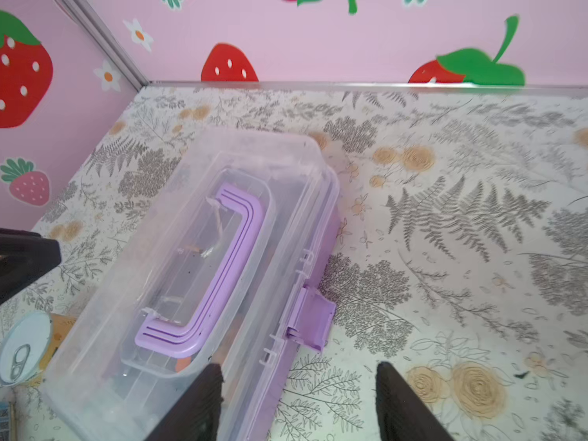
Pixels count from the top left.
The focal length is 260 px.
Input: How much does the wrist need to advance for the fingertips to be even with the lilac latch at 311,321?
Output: 12.4 centimeters or so.
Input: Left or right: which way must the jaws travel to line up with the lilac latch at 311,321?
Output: It's right for the lilac latch at 311,321.
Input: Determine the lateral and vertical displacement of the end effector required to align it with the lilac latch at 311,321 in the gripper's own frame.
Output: It's 1.5 centimeters to the right and 9.8 centimeters down in the gripper's frame.
